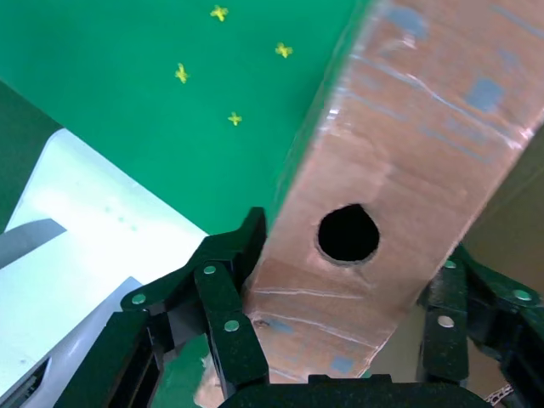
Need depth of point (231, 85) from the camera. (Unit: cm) Around 33.7 cm.
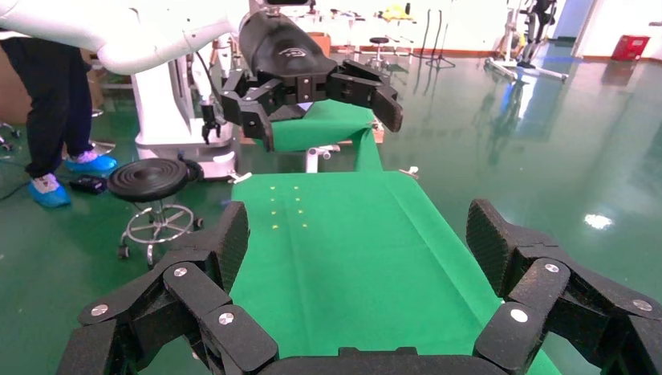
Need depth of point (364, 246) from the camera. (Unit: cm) Around 83.8 cm.
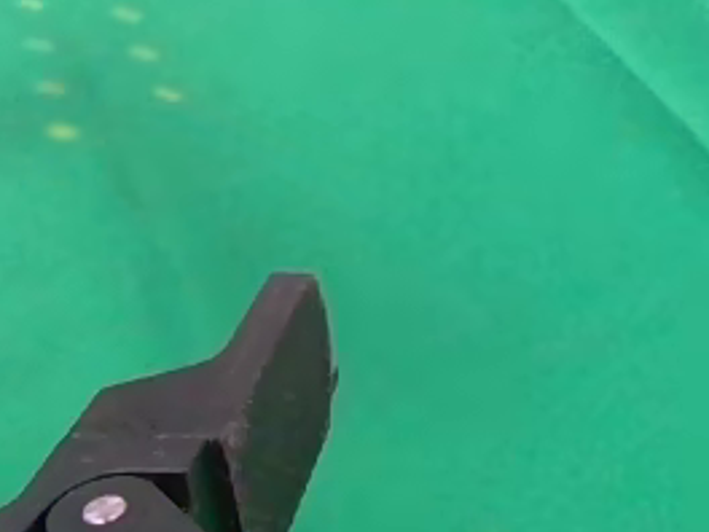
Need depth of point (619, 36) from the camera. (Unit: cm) Around 79.9 cm.
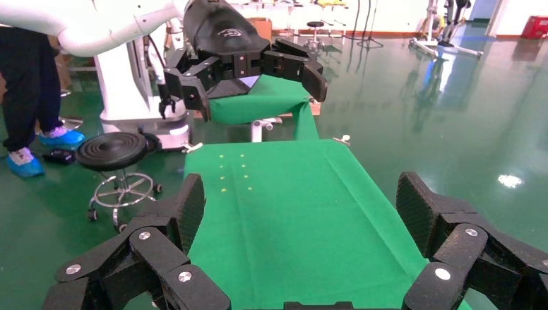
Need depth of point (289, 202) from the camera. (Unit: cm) Around 84.8 cm.
